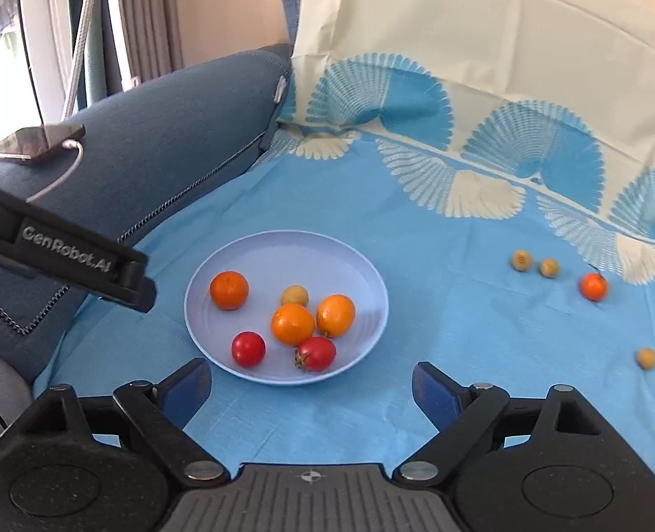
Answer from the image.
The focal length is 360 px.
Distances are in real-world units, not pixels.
1. So how far is the spot at pixel (471, 232) from the spot at pixel (457, 377)?
Approx. 22.6cm
2. Measured from the camera, is the spot at pixel (495, 367) farther than the spot at pixel (471, 232)?
No
3. In this picture, how far from the camera is the spot at pixel (457, 377)?
Approx. 30.7cm
4. distance from camera to the spot at pixel (443, 6)?
Approx. 46.6cm
5. what is distance between the spot at pixel (521, 264) and the spot at pixel (139, 416)
Approx. 44.1cm
6. quick check: the spot at pixel (117, 323) or the spot at pixel (139, 416) closer to cam?
The spot at pixel (139, 416)
7. Tell me the distance from the viewpoint to the spot at pixel (521, 264).
Approx. 40.6cm
8. Estimate how far the spot at pixel (495, 367) lies from the spot at pixel (443, 6) in the physical scene.
Approx. 54.4cm
